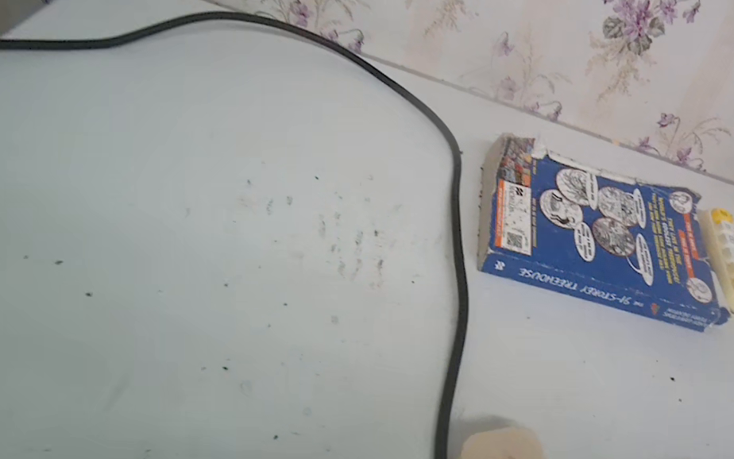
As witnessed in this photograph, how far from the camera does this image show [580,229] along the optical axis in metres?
0.39

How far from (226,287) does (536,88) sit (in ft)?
1.35

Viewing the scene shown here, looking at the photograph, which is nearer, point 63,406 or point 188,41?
point 63,406

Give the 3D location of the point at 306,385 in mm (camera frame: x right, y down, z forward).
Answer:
(-29, 79, 309)

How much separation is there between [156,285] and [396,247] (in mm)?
143

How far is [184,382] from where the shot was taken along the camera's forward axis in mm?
302

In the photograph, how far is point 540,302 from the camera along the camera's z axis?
373 mm

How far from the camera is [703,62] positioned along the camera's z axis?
1.753 ft

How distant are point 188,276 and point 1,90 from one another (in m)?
0.19

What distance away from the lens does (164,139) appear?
1.382 ft

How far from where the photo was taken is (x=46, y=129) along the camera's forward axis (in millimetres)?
407

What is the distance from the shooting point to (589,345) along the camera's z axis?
35.3 centimetres

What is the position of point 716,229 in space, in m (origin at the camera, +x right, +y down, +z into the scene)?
(0.329, 0.000, 0.443)

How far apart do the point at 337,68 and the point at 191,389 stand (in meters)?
0.32

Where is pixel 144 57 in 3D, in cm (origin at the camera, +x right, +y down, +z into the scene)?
(-16.6, -12.8, 48.3)

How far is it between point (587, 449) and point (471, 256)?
150mm

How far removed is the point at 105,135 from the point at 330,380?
227 mm

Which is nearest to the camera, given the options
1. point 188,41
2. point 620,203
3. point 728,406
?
point 728,406

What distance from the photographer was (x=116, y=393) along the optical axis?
0.29 metres

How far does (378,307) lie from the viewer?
1.148ft

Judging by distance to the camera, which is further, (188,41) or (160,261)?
(188,41)

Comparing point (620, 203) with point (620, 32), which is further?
point (620, 32)

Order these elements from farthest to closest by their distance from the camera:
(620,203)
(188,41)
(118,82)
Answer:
(188,41)
(118,82)
(620,203)
